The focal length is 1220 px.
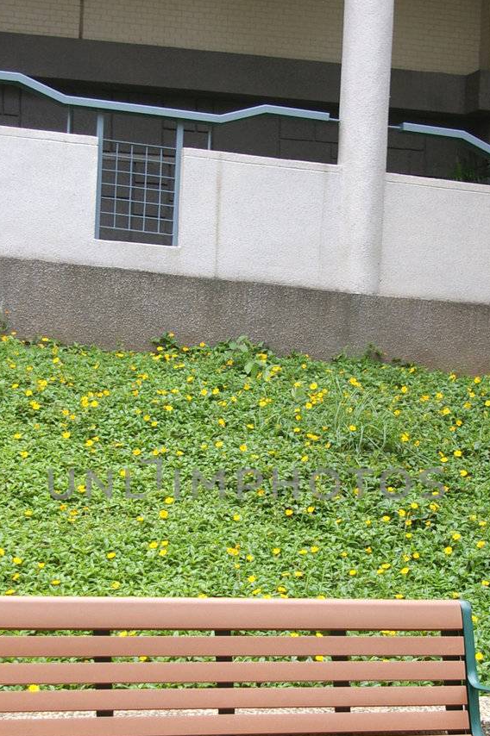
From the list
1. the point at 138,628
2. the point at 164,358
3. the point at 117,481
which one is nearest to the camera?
the point at 138,628

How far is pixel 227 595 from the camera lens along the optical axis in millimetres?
5028

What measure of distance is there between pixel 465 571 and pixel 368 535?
523mm

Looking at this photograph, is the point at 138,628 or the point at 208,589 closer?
the point at 138,628

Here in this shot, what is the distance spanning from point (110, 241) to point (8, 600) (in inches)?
239

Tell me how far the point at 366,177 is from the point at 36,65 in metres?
5.25

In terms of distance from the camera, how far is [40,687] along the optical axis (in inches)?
171

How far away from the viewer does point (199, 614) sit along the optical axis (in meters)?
3.54

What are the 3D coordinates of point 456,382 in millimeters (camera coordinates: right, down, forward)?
(1532, 107, 8834)

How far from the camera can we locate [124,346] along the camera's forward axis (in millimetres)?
8973

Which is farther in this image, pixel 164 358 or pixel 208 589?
pixel 164 358

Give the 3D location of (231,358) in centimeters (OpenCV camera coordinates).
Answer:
(-10, -7, 874)

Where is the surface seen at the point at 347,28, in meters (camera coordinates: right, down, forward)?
(0.81, -2.66, 9.90)

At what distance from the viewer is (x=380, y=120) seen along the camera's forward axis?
383 inches

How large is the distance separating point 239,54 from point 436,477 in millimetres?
8309

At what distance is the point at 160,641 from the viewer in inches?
138

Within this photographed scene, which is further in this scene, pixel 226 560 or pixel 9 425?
pixel 9 425

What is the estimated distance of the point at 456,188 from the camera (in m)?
9.85

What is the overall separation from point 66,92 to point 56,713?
443 inches

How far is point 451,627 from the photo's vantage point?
149 inches

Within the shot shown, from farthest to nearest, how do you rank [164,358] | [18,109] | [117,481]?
[18,109] > [164,358] > [117,481]

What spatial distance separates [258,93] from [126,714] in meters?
11.1

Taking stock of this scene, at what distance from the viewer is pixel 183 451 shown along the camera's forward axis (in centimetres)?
682
